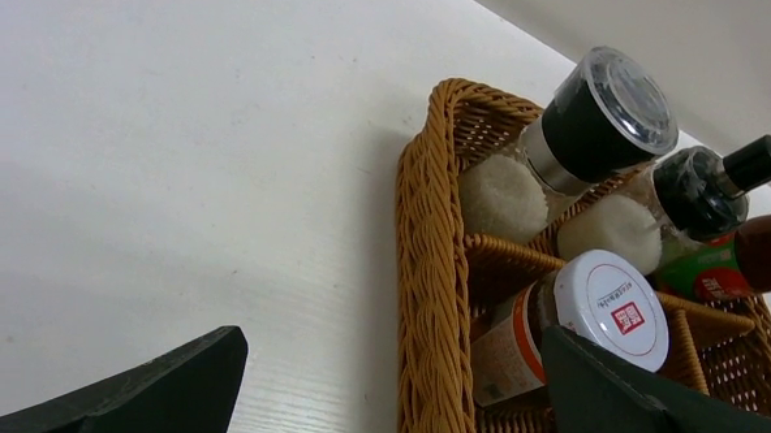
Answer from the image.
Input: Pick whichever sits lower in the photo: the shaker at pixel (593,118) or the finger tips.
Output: the finger tips
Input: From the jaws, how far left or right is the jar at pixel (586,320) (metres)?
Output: right 0.080 m
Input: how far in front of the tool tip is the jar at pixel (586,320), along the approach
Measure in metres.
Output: around 0.041 m
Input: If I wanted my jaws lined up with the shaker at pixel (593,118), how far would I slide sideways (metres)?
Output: right 0.091 m
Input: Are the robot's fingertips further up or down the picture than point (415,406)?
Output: up
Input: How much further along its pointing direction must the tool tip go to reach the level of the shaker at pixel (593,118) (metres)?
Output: around 0.126 m
